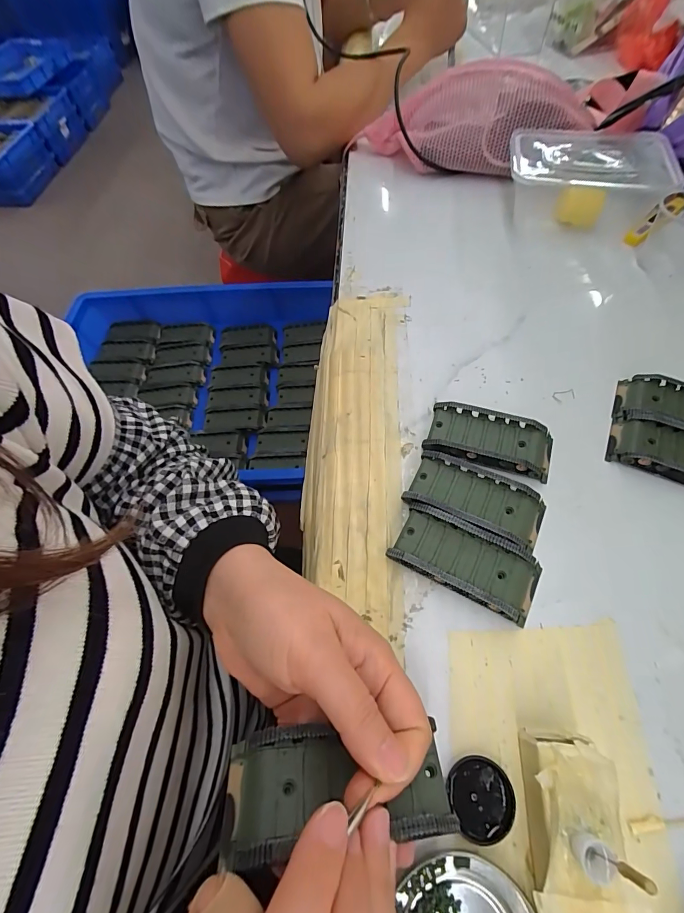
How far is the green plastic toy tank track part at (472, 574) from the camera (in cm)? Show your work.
Edges: (401, 529), (532, 598)
True span ≈ 10.1 cm
Span in pixels = sqrt((532 - 401)^2 + (598 - 529)^2) = 148 px
Focal length ≈ 390 px
Distance from the camera = focal length * true span / span in pixels = 390 * 10.1 / 148 = 26.6 cm
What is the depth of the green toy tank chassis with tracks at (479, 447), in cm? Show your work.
Edges: (431, 421), (550, 455)
True span ≈ 9.9 cm
Span in pixels = sqrt((550 - 431)^2 + (455 - 421)^2) = 124 px
Distance from the camera = focal length * true span / span in pixels = 390 * 9.9 / 124 = 31.1 cm
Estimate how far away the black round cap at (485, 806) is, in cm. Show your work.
Edges: (480, 755), (480, 845)
True span ≈ 4.8 cm
Span in pixels = 845 - 755 = 90 px
Distance from the camera = focal length * true span / span in pixels = 390 * 4.8 / 90 = 20.8 cm
